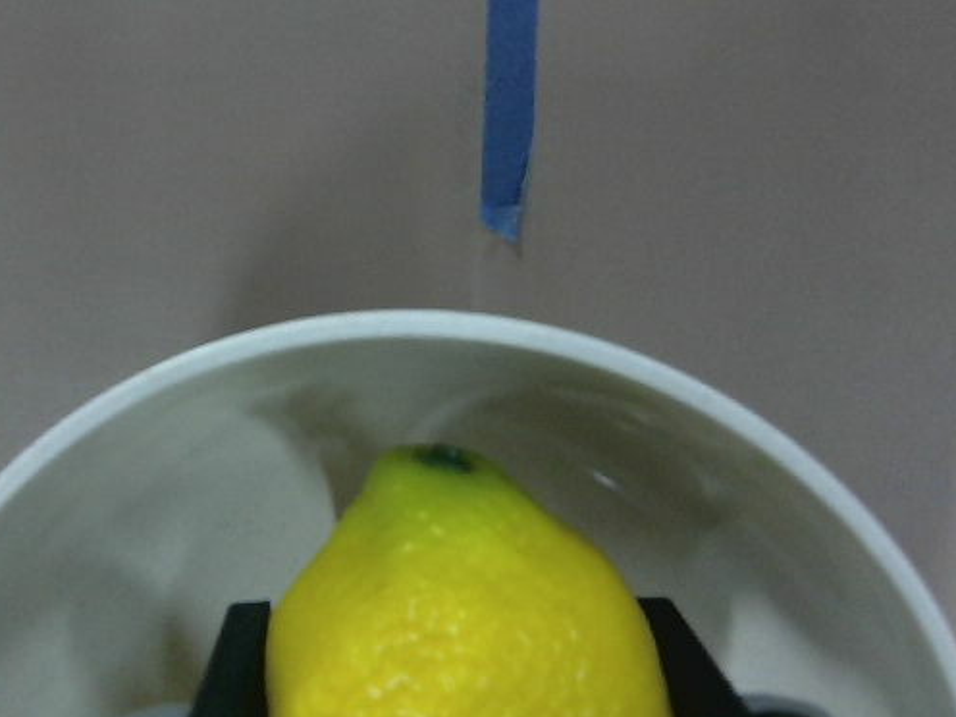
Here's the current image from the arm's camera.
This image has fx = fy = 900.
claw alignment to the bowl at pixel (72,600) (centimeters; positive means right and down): [-6.4, -1.1]
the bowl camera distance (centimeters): 15.3
